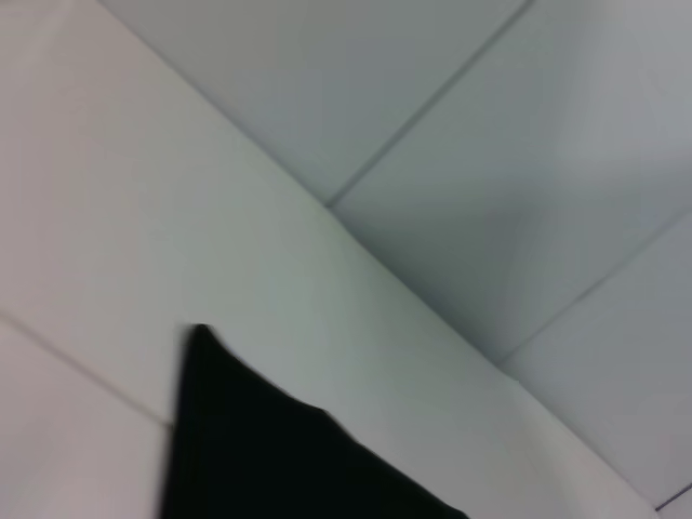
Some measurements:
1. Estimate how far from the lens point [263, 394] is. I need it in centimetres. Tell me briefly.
Depth: 39.5 cm.
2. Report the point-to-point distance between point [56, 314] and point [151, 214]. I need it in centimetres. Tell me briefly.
Around 16.3 cm.
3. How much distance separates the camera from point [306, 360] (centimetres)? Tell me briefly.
About 48.1 cm from the camera.
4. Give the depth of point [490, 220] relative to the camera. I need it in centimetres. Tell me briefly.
Its depth is about 89.7 cm.
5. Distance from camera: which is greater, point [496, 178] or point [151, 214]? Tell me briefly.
Looks like point [496, 178].
